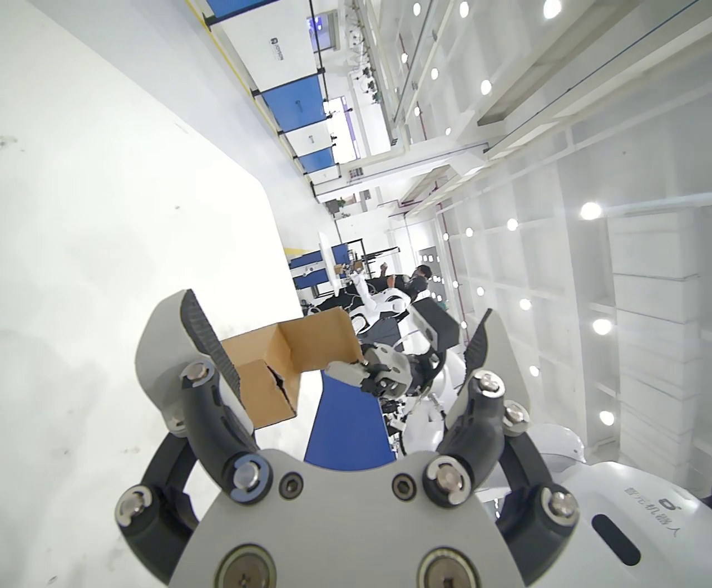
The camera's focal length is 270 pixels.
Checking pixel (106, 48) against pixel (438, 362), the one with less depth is pixel (438, 362).
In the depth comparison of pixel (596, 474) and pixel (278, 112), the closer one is pixel (596, 474).
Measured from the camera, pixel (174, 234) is 298 mm away.
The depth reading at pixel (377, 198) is 6631 mm.
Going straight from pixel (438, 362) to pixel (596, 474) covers 304 mm.
